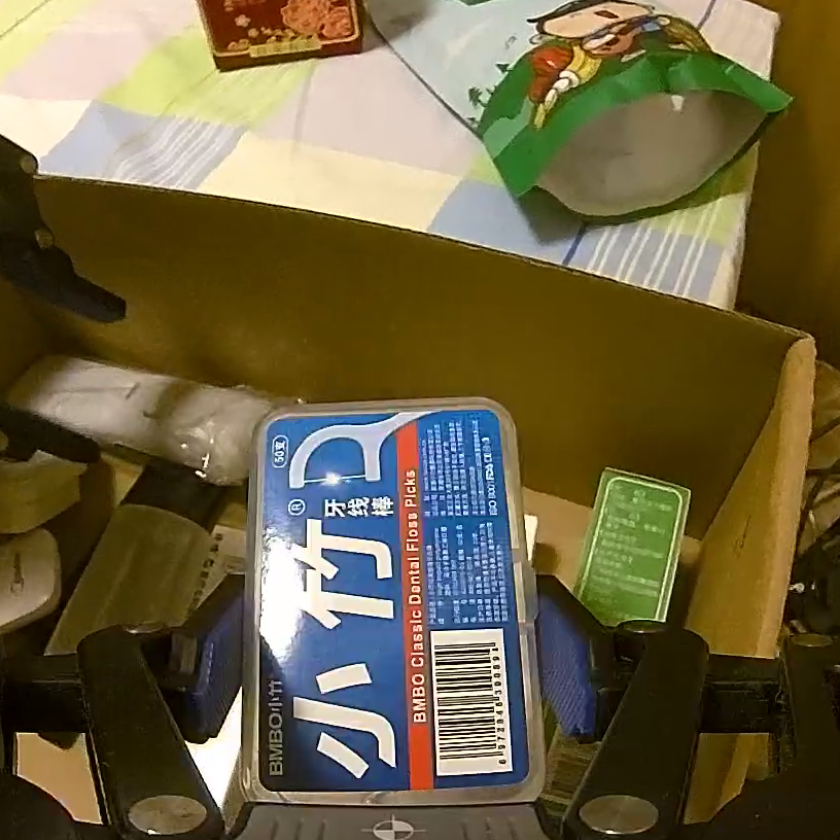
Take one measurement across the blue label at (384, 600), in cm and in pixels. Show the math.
Physical size: about 4.1 cm
Edges: (258, 605), (516, 596)
Apparent size = sqrt((516 - 258)^2 + (605 - 596)^2) = 258 px
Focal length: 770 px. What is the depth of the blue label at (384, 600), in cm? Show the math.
Distance = focal length * physical size / apparent size = 770 * 4.1 / 258 = 12.2 cm
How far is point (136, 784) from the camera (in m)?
0.061
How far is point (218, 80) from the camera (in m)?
0.482
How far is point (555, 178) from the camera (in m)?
0.342
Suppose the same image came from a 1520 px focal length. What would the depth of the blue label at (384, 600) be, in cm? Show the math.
Distance = focal length * physical size / apparent size = 1520 * 4.1 / 258 = 24.2 cm
